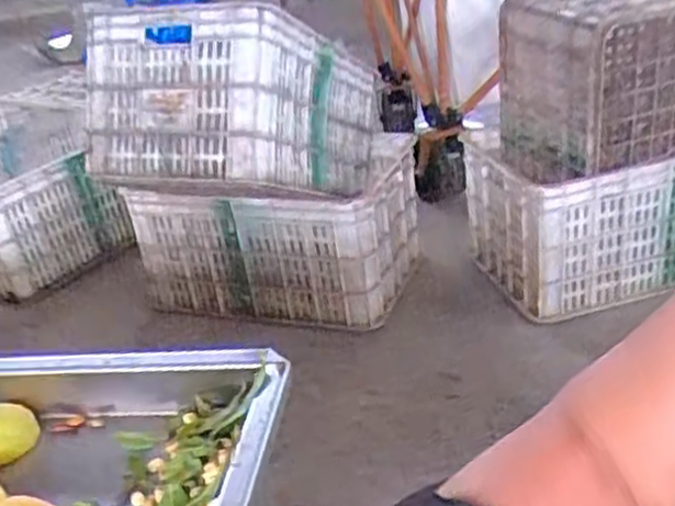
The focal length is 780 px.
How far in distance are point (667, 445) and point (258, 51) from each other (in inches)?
39.91

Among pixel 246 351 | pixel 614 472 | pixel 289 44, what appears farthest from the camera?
pixel 289 44

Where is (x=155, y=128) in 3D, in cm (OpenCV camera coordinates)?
(-29.1, -19.7, 126.7)

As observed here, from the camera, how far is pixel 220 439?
589 mm

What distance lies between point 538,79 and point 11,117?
1336mm

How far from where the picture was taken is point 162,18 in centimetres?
121.6

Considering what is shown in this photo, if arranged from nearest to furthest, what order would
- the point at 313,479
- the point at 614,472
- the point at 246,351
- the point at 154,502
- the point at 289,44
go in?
the point at 614,472 → the point at 154,502 → the point at 246,351 → the point at 313,479 → the point at 289,44

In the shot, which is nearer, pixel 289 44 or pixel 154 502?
pixel 154 502

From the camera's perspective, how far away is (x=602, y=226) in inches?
55.10

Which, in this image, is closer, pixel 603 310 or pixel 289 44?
pixel 289 44

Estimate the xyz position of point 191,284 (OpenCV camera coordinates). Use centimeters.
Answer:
(-31.7, 7.0, 170.0)

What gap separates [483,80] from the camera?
1.906 m

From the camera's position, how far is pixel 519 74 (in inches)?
58.84

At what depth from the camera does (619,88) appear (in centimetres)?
129.9

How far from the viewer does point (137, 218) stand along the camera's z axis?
1566 millimetres

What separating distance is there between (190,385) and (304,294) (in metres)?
0.860

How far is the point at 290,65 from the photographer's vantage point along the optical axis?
51.31 inches

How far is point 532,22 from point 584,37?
0.167 metres

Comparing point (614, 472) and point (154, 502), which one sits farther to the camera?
point (154, 502)

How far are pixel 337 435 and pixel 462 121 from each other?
98.7 cm

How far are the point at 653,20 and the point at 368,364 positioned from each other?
0.775 m

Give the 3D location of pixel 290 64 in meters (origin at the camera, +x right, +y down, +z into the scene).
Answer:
(-0.077, -0.309, 1.303)

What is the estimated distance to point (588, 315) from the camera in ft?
4.871
